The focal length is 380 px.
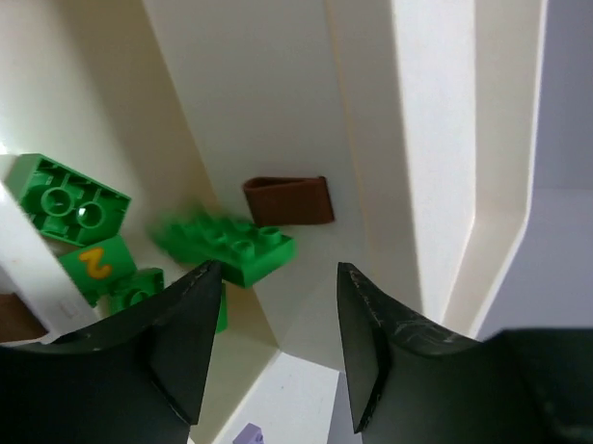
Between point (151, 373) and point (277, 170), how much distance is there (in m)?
0.091

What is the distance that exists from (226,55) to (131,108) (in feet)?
0.338

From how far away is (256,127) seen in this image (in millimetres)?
142

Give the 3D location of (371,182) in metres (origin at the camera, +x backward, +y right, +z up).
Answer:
(-0.130, 0.026, 0.013)

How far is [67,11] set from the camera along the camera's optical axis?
0.591ft

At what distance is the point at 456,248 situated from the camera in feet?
0.856

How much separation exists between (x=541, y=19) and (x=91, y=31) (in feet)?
0.861

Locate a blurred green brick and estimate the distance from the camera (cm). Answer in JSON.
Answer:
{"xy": [227, 245], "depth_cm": 16.2}

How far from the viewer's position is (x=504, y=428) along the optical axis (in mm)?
37

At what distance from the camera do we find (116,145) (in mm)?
206

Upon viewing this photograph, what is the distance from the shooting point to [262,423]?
1.626ft

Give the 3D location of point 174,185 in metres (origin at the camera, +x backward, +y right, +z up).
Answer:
(-0.240, -0.078, 0.023)

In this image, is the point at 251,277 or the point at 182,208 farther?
the point at 182,208

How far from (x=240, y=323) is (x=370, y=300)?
16.8cm

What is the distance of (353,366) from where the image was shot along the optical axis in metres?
0.104

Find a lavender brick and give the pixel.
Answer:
[249, 440]

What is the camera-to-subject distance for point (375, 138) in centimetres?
12.1

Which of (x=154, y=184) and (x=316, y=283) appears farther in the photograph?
(x=154, y=184)

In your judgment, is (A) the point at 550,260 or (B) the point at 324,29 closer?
(B) the point at 324,29
